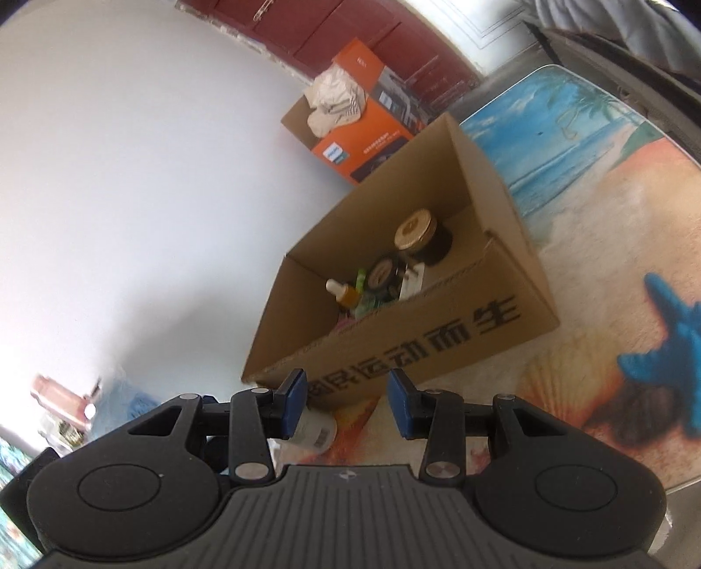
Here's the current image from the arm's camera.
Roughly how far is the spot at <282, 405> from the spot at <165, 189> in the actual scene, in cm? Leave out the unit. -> 117.8
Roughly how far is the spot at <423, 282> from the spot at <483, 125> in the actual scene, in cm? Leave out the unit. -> 28.5
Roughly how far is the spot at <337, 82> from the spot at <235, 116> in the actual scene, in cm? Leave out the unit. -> 50.6
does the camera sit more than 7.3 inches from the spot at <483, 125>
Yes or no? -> yes
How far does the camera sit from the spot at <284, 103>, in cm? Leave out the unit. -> 154.5
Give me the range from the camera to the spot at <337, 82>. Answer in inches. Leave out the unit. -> 46.4
